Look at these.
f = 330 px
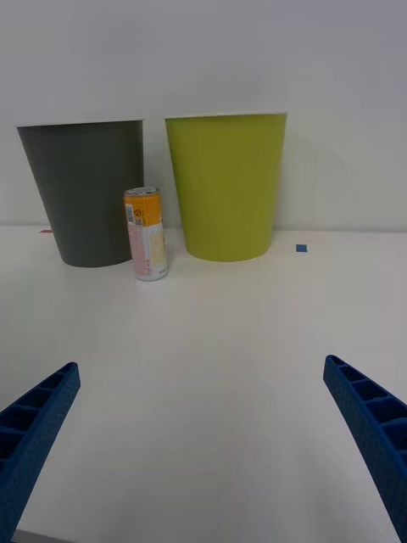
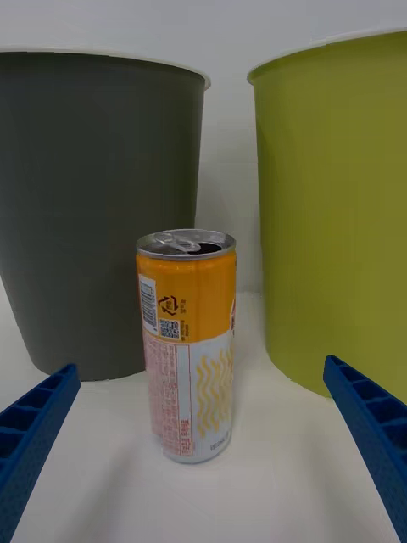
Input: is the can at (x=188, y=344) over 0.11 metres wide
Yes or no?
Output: No
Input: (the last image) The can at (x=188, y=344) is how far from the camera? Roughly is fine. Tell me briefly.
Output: Looks like 0.17 metres.
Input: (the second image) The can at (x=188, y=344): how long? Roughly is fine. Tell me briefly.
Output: Around 0.14 metres long.
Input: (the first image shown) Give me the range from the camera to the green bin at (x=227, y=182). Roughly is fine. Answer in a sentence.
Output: It's roughly 0.50 metres from the lens.
